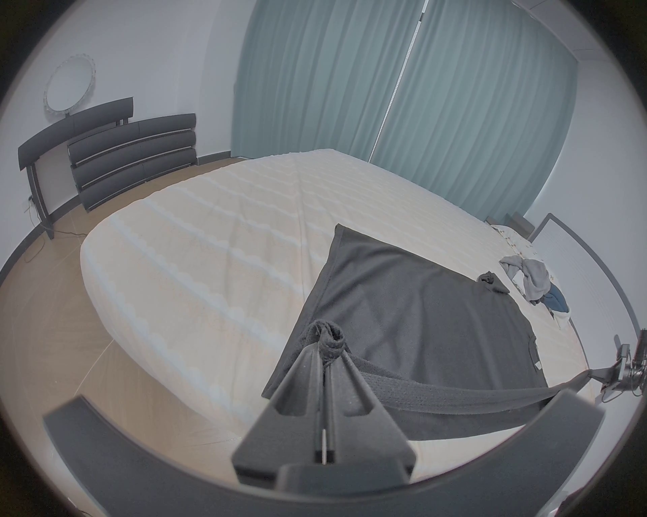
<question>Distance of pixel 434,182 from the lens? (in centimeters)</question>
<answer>132.0 centimeters</answer>
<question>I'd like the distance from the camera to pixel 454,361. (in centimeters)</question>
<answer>18.4 centimeters</answer>
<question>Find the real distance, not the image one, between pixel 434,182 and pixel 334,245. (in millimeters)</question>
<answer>1556 millimeters</answer>
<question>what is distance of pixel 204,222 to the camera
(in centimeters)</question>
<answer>26.3 centimeters</answer>
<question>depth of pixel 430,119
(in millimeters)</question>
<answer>1040 millimeters</answer>
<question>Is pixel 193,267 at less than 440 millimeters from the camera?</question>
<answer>Yep</answer>
